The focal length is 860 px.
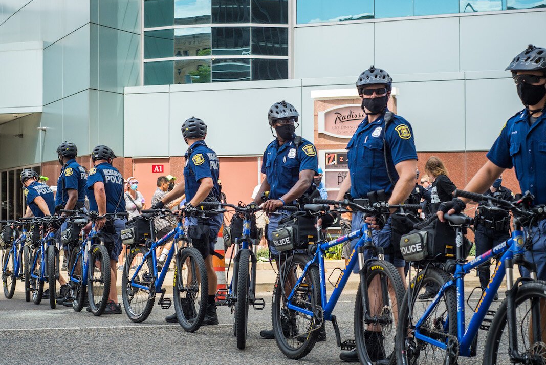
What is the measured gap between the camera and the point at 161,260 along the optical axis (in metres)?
8.64

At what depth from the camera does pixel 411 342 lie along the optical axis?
5170 millimetres

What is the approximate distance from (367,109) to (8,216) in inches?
1056

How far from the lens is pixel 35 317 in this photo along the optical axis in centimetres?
969

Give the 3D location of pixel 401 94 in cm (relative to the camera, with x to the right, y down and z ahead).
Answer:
(350, -240, 2350)

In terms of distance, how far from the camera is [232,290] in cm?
740

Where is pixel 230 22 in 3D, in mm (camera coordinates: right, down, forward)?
(-1222, -4605, 24673)

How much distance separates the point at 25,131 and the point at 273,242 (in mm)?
23684

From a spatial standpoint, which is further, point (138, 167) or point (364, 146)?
point (138, 167)

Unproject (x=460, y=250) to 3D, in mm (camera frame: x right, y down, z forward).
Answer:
(1241, 450, 5716)

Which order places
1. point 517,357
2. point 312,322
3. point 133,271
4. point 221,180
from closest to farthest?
1. point 517,357
2. point 312,322
3. point 133,271
4. point 221,180

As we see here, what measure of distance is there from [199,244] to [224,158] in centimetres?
1625

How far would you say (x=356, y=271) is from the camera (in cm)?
625

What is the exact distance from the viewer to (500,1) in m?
24.3

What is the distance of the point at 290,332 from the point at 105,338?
1978 mm

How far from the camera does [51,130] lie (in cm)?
2631

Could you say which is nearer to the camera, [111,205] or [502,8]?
[111,205]

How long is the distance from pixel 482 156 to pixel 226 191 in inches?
279

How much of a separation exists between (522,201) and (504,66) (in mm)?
20615

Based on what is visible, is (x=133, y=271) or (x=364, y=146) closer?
(x=364, y=146)

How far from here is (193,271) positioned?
7896 mm

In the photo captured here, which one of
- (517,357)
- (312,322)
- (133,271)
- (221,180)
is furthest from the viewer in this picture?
(221,180)

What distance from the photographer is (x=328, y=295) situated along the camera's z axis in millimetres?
6352
